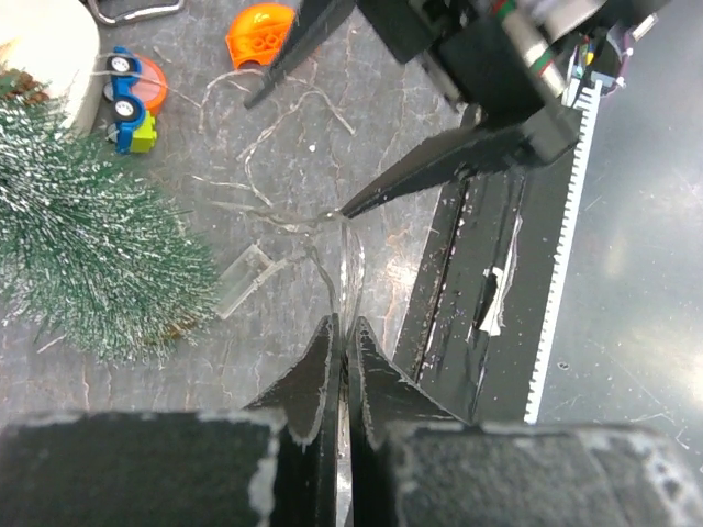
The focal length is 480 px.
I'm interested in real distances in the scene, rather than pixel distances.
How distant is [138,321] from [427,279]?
0.287 meters

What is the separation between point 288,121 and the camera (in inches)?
20.82

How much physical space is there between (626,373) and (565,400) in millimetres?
76

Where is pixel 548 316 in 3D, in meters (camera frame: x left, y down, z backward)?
(-0.210, 0.057, -0.506)

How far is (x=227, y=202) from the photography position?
504 millimetres

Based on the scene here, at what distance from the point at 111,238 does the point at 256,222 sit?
245mm

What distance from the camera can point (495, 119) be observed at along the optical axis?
7.93 inches

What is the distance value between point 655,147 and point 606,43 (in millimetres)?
143

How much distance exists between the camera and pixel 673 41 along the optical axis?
59.7 centimetres

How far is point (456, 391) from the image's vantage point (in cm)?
48.2

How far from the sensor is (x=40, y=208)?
0.222 meters

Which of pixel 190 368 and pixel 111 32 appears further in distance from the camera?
pixel 111 32

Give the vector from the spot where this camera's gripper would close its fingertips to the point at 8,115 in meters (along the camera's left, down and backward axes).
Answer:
(0.142, -0.081, -0.048)

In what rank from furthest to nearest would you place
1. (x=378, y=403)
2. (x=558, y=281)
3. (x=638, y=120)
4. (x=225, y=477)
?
(x=638, y=120) > (x=558, y=281) > (x=378, y=403) > (x=225, y=477)

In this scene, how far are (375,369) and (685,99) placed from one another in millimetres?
669

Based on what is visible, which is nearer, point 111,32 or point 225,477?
point 225,477

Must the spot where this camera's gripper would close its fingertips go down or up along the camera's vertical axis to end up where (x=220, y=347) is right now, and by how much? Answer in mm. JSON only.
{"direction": "down", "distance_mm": 65}

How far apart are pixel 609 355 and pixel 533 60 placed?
428mm

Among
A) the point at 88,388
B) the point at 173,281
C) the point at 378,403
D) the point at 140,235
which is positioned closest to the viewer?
the point at 378,403

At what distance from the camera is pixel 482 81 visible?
0.201m

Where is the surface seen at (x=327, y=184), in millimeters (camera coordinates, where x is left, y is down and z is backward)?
(26, -85, -518)

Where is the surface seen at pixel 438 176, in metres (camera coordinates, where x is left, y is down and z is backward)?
(-0.040, -0.040, -0.221)

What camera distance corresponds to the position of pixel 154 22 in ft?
1.771

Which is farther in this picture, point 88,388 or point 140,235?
point 88,388

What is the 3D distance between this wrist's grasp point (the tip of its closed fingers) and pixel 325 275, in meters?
0.349

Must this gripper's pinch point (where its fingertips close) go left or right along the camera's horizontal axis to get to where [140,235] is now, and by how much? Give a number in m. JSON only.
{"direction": "left", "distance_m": 0.123}

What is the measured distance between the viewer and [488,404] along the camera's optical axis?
48.1 cm
